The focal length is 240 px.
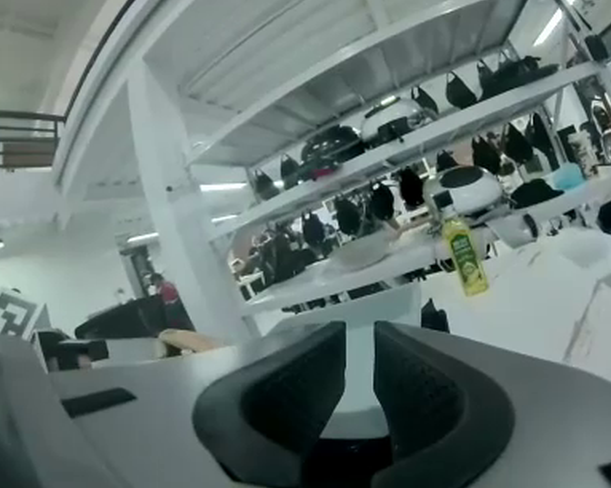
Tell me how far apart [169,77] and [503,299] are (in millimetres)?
2040

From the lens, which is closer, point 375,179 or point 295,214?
point 375,179

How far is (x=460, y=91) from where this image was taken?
40.45 inches

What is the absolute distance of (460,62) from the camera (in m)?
0.96

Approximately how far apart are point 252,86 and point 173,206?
184.9cm

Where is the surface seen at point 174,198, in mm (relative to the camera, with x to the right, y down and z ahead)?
(-716, -223, 1279)

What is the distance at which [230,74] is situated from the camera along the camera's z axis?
2.04 m

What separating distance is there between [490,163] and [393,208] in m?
0.64

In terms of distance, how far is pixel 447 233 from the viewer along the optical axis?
391 millimetres

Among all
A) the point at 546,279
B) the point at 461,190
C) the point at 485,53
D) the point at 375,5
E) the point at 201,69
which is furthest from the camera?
the point at 201,69

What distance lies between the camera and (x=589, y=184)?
0.47 meters

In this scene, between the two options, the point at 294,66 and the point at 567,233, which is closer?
the point at 567,233

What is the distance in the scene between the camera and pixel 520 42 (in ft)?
6.18

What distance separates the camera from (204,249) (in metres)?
1.35

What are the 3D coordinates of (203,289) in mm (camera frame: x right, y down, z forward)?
(-536, 243, 1292)

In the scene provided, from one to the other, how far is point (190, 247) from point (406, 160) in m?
1.27

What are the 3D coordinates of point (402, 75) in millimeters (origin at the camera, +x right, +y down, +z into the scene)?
(503, -930, 1053)

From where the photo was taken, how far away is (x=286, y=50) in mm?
1905

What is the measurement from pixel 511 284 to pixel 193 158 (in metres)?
1.45

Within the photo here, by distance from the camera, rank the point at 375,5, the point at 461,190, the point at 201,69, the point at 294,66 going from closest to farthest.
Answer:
the point at 461,190
the point at 375,5
the point at 201,69
the point at 294,66

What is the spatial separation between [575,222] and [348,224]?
1462 millimetres

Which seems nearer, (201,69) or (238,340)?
(238,340)

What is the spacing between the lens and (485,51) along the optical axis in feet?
2.86
